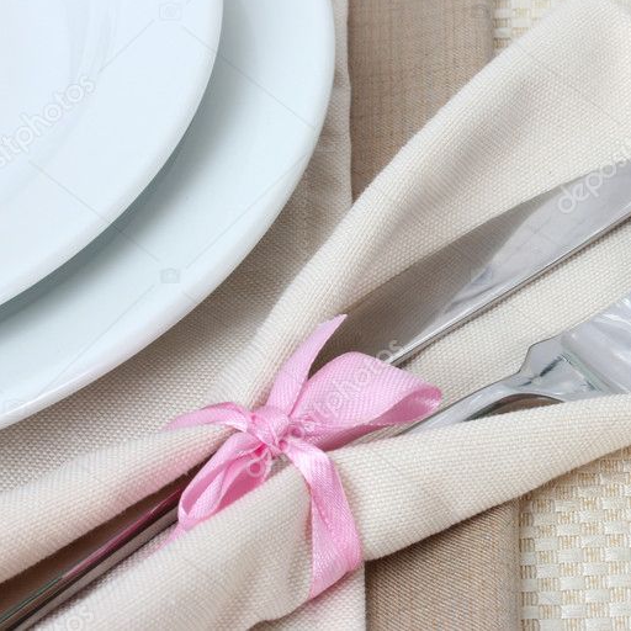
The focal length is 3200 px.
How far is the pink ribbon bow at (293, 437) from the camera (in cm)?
64.2
